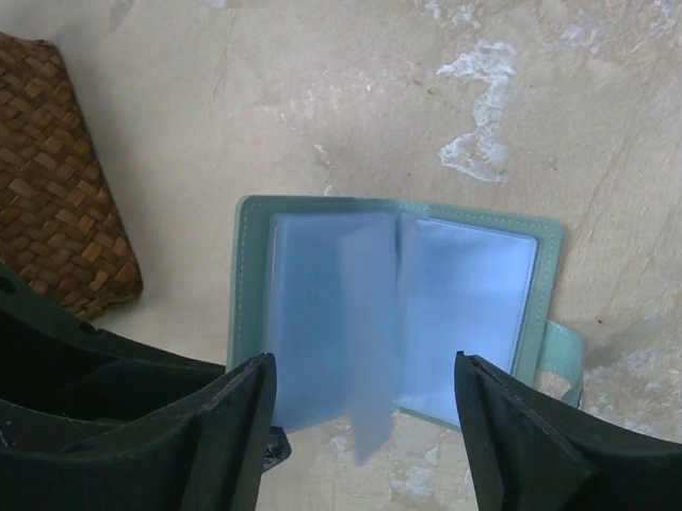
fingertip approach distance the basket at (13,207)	127 mm
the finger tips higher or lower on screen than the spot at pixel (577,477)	higher
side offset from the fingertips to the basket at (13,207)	left 196 mm
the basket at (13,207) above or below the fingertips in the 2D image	above
